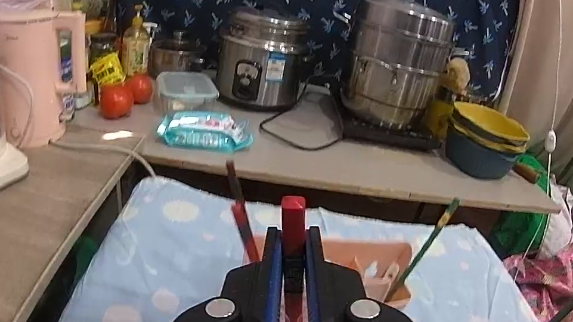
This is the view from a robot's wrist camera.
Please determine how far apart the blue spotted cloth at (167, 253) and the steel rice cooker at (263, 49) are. 60.1 centimetres.
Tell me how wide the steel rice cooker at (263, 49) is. 23.0 centimetres.
